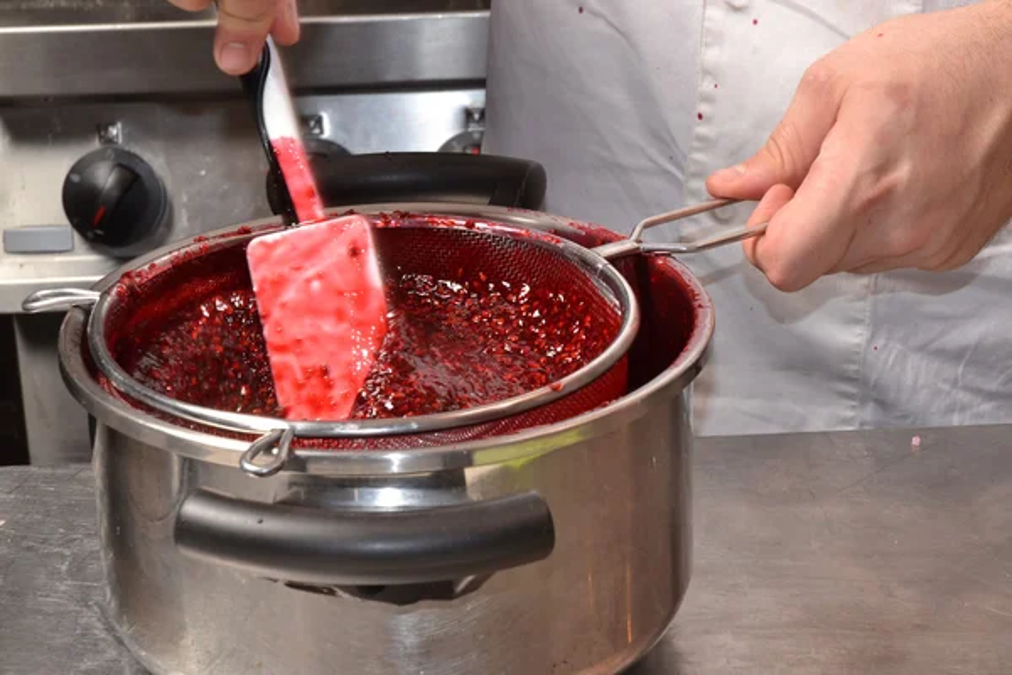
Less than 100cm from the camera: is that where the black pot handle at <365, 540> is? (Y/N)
Y
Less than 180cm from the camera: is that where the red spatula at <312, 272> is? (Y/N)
Y
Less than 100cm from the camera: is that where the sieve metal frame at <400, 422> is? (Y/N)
Y
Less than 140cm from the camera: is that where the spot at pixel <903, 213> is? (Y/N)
Y
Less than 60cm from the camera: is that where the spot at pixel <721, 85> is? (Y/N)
N
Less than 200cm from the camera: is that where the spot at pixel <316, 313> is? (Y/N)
Y
